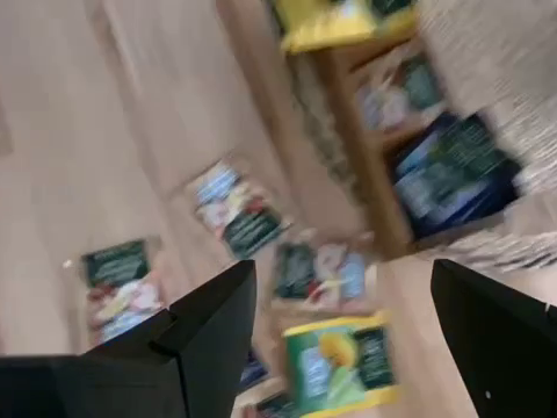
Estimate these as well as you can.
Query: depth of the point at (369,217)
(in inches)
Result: 11.5in, roughly.
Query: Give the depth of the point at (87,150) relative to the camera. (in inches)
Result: 11.9in, roughly.
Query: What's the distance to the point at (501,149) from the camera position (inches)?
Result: 8.8in or so.
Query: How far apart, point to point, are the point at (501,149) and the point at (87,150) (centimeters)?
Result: That's roughly 29.7cm.
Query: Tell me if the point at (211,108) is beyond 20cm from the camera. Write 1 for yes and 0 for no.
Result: 1
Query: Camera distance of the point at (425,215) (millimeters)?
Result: Estimated at 251mm.
